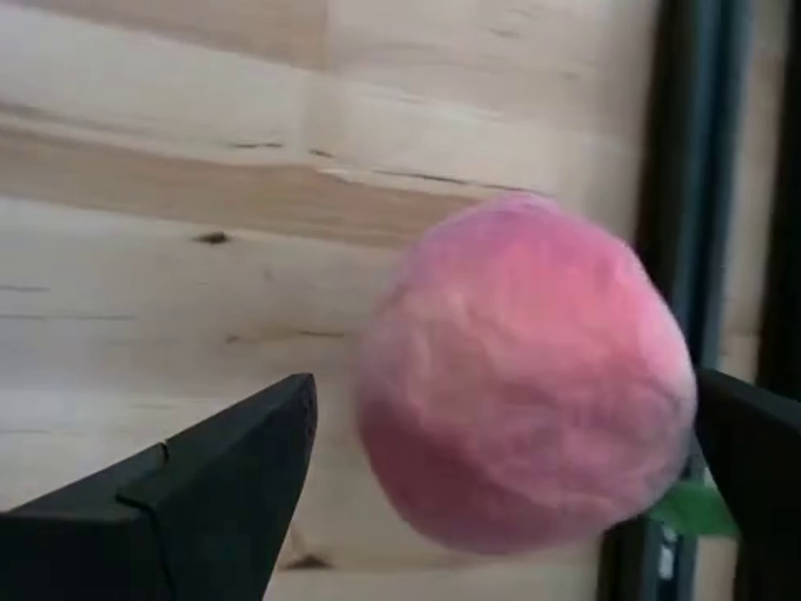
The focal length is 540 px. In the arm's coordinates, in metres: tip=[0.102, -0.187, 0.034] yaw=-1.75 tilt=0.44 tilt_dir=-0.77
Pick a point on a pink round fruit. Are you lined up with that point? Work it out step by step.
Pink round fruit: pixel (521, 376)
Spot straight below the gripper: (513, 391)
Error right in the picture ~ -0.007 m
Error up in the picture ~ 0.007 m
Picture right, in the arm's axes = (cos(yaw), sin(yaw)) = (cos(-1.75), sin(-1.75)) = (-0.178, -0.984)
Picture up, in the arm's axes = (-sin(yaw), cos(yaw)) = (0.984, -0.178)
Move = error right * picture right + error up * picture up = -0.007 * (-0.178, -0.984) + 0.007 * (0.984, -0.178) = (0.008, 0.006) m
New position = tip + move = (0.102, -0.187) + (0.008, 0.006) = (0.110, -0.181) m
Length of the move = sqrt(0.008**2 + 0.006**2) = 0.010 m
Lined up (within 0.02 m)? 0.010 < 0.02, so yes
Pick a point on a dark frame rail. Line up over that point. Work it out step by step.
Dark frame rail: pixel (785, 199)
Spot straight below the gripper: (513, 391)
Error right in the picture ~ 0.120 m
Error up in the picture ~ 0.054 m
Picture right, in the arm's axes = (cos(yaw), sin(yaw)) = (cos(-1.75), sin(-1.75)) = (-0.178, -0.984)
Picture up, in the arm's axes = (-sin(yaw), cos(yaw)) = (0.984, -0.178)
Move = error right * picture right + error up * picture up = 0.120 * (-0.178, -0.984) + 0.054 * (0.984, -0.178) = (0.032, -0.128) m
New position = tip + move = (0.102, -0.187) + (0.032, -0.128) = (0.134, -0.315) m
Length of the move = sqrt(0.032**2 + (-0.128)**2) = 0.132 m
Lined up already (within 0.02 m)? 0.132 >= 0.02, so no
